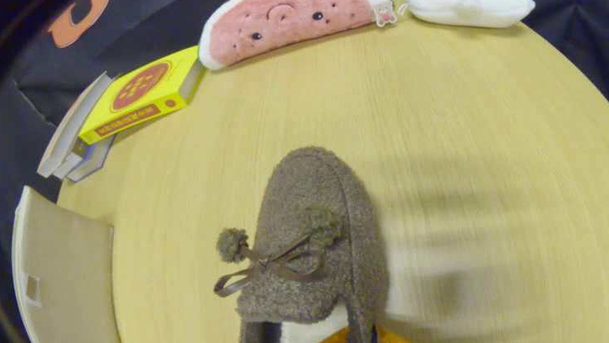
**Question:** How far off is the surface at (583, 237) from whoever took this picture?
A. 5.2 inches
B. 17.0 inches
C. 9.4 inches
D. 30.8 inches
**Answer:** A.

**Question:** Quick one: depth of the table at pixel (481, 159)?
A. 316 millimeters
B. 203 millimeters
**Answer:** B.

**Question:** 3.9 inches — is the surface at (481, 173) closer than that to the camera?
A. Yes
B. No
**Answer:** B.

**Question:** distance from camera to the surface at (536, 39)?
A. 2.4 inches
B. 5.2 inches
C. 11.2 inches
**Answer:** C.

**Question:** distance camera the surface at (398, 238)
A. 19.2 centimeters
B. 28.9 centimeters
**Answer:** A.

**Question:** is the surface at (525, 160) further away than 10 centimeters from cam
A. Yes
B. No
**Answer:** A.

